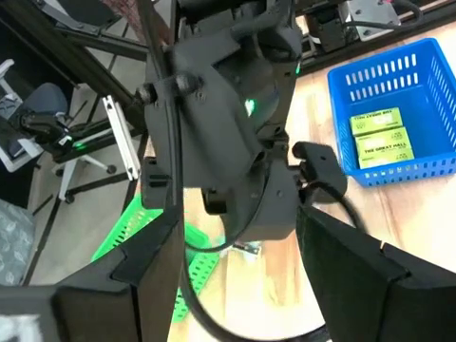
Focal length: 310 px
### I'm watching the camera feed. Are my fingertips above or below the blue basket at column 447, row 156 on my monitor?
Below.

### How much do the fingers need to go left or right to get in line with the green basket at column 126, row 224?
13.9 cm left.

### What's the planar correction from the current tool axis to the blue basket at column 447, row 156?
19.2 cm right; 2.7 cm down.

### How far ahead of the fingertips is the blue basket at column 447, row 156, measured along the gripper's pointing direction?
Approx. 16.1 cm.

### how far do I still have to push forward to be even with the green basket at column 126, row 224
Approx. 28.2 cm.

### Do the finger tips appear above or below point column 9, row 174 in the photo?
Below.

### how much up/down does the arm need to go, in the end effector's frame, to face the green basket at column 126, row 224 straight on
16.7 cm down.

